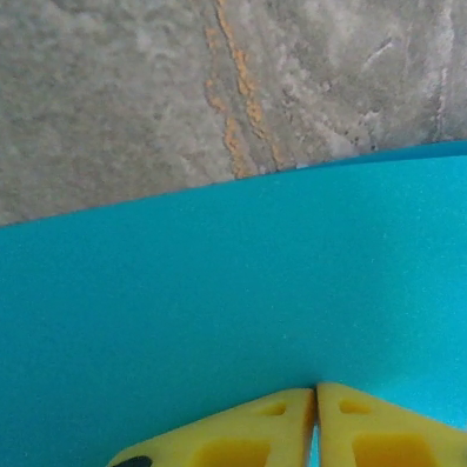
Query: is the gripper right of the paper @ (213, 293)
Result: yes
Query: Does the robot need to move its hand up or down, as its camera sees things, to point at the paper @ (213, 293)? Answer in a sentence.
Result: From the wrist cam's viewpoint, getting the tool on the paper @ (213, 293) means going up.
